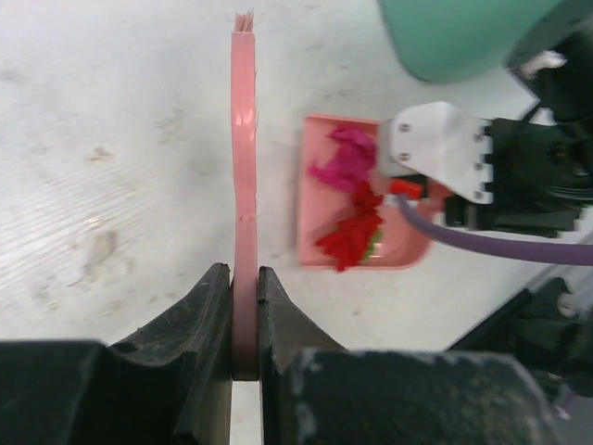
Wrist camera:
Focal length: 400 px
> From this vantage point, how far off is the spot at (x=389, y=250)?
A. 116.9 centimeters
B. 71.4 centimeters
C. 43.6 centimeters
C
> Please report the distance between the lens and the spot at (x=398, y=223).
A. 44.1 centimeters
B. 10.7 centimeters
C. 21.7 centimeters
A
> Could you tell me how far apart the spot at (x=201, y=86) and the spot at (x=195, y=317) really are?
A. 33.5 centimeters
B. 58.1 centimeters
A
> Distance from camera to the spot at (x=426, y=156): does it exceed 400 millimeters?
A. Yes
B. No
B
